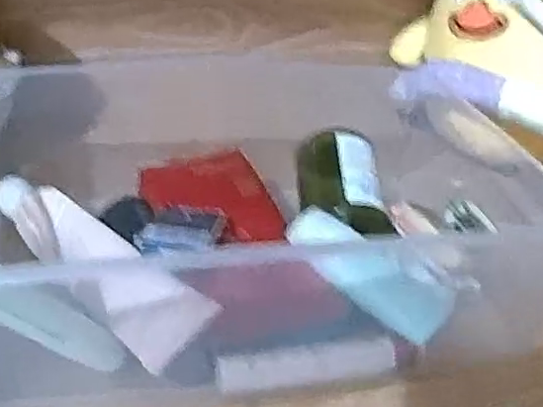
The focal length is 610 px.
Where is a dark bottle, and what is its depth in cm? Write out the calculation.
Pixel: (335, 162)
Endpoints: (300, 199), (377, 177)
Size in pixels = sqrt((377 - 300)**2 + (199 - 177)**2) = 80 px
Physical size ~ 3.7 cm
Distance = focal length * physical size / size in pixels = 610 * 3.7 / 80 = 28.2 cm
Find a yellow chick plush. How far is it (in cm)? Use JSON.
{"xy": [468, 25], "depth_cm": 35.5}
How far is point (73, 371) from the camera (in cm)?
18.6
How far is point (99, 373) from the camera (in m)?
0.19
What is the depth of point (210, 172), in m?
0.29
